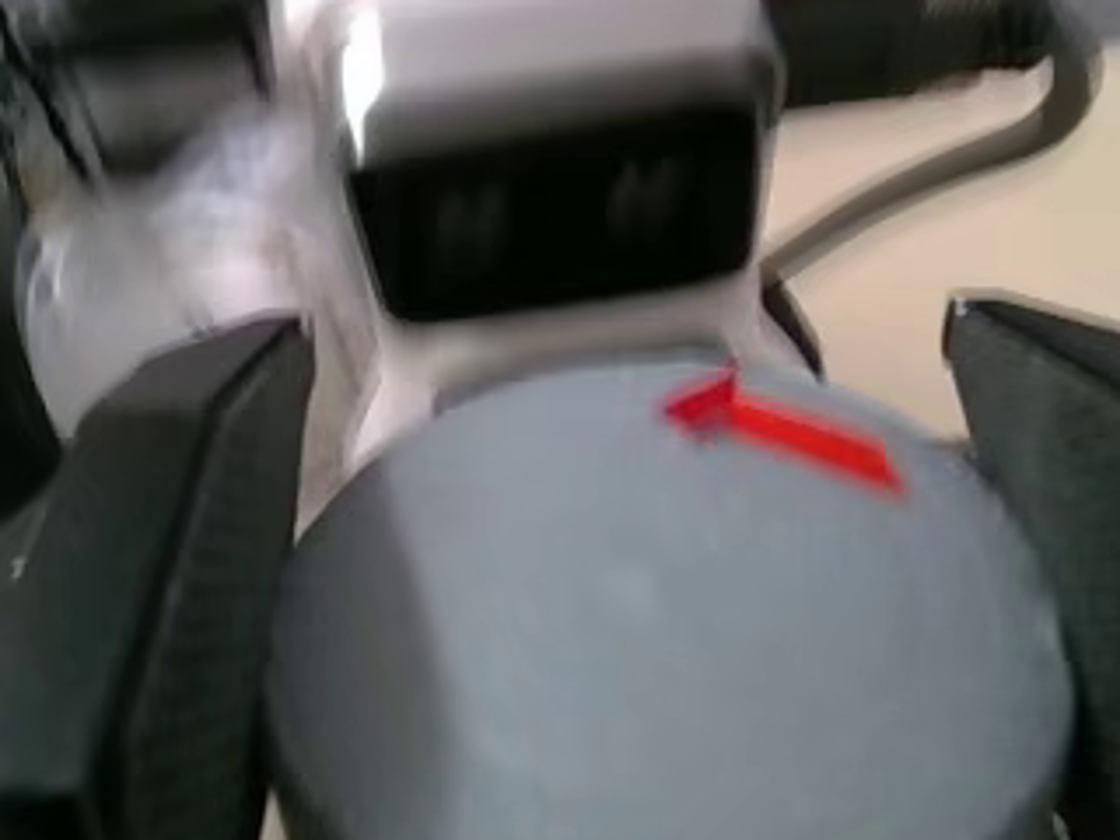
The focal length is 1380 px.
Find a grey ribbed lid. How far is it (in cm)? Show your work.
Position in the image: (670, 733)
Endpoints: (271, 717), (1069, 717)
Size in pixels = 1069 - 271 = 798 px
Actual size ≈ 4.4 cm
Depth = focal length × actual size / size in pixels = 1380 × 4.4 / 798 = 7.6 cm
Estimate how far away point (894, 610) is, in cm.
7.6
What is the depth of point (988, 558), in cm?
8.1
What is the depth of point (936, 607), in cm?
7.7
